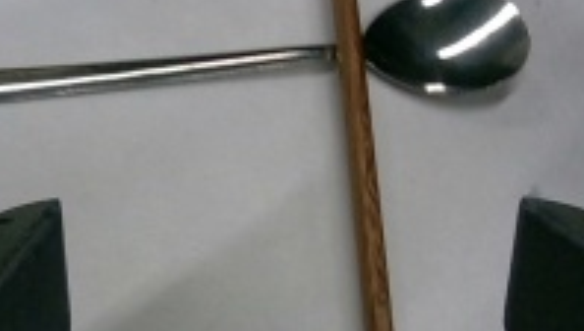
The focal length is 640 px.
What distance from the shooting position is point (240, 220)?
0.487ft

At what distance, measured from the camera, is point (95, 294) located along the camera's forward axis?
0.128 metres

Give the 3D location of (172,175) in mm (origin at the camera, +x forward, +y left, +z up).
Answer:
(148, 28, -3)

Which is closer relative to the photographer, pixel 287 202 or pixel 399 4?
pixel 287 202

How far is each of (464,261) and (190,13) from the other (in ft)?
0.320

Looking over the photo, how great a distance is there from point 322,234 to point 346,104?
3.9cm

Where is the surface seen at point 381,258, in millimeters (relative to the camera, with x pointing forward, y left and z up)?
(152, -21, -22)

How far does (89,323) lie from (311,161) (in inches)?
2.70

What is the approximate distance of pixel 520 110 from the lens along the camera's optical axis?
20.1 cm

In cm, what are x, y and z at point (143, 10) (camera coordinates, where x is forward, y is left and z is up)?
(17.0, 4.0, 4.1)

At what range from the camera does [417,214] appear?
167mm

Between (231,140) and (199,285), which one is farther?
(231,140)

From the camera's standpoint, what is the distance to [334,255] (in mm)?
153

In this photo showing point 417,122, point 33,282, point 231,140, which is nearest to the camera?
point 33,282

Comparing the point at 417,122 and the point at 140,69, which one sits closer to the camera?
the point at 140,69

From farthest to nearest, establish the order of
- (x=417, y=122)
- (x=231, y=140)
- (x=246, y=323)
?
(x=417, y=122) → (x=231, y=140) → (x=246, y=323)

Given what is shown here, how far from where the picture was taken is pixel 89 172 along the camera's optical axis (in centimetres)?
14.1

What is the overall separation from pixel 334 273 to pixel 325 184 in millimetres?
24

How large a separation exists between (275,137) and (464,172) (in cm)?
5.4

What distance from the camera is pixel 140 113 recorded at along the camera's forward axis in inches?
6.06

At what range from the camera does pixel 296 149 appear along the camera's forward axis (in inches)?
6.47

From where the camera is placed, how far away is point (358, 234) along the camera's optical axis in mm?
156
